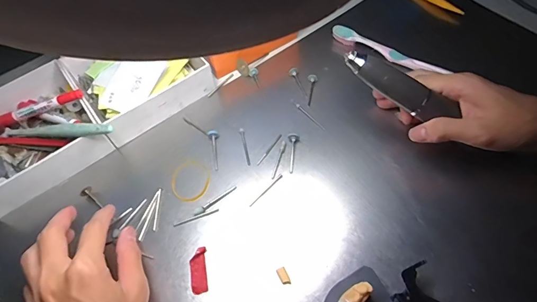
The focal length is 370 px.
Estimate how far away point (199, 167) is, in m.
0.365
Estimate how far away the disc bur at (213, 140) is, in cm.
38.1
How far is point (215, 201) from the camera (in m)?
0.351
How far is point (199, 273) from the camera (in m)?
0.318
